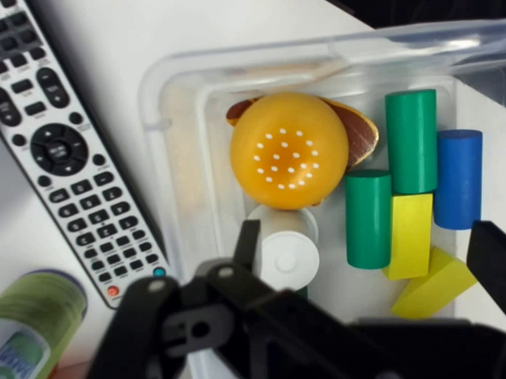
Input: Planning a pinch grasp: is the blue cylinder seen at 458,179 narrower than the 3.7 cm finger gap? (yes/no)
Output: Yes.
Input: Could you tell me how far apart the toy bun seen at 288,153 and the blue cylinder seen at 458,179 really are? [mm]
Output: Somewhere around 109 mm.
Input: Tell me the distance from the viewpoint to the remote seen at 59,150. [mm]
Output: That's 208 mm.
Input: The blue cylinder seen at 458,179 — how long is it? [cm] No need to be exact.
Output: 6 cm or so.
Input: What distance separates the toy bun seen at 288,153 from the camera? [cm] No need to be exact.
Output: That's 21 cm.
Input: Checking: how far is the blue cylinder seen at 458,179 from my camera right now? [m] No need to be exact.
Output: Estimated at 0.24 m.
